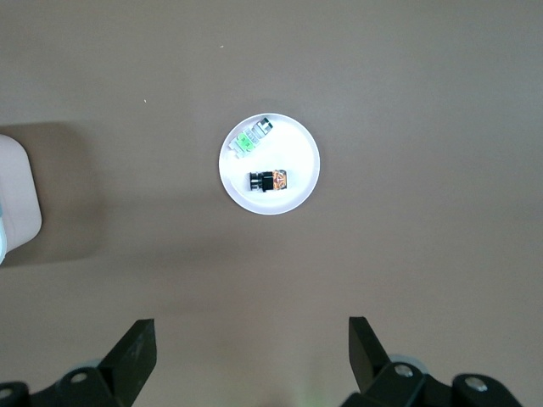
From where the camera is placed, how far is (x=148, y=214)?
2.036ft

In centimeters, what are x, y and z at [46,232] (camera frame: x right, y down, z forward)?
(-43.0, 5.3, 61.5)

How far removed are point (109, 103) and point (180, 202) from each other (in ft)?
0.711

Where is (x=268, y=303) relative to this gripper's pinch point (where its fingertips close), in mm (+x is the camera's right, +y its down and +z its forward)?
(1, 141, 500)

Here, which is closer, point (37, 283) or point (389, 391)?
point (389, 391)

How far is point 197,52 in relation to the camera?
579mm

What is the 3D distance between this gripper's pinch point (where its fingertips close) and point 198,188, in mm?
481

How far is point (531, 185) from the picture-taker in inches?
25.80

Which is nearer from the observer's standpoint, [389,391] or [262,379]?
[389,391]

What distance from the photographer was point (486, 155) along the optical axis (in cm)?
64.0

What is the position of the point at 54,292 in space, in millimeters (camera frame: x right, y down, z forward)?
(-427, 170, 634)

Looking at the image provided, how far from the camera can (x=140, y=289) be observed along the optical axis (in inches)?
25.34

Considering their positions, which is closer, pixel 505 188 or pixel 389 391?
pixel 389 391

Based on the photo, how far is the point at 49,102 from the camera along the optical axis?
0.578 m

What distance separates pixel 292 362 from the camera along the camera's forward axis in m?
0.689

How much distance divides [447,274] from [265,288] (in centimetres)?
37.8

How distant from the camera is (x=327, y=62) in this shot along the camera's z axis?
595 mm

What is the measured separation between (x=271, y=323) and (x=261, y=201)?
0.255 metres

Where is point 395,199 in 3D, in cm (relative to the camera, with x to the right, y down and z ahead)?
(24.0, -1.0, 64.4)

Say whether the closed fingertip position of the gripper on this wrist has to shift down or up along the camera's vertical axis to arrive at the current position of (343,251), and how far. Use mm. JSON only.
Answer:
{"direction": "down", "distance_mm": 33}

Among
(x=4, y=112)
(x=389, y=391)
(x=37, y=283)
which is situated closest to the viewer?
(x=389, y=391)

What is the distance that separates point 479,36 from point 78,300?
0.916 m

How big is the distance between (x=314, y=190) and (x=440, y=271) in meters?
0.318

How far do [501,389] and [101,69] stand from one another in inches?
26.50

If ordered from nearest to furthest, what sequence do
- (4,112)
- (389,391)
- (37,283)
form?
(389,391), (4,112), (37,283)

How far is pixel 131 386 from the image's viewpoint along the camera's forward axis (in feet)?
0.408

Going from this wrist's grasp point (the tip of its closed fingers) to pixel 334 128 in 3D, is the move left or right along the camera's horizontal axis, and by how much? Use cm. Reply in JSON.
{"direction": "right", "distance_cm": 12.5}
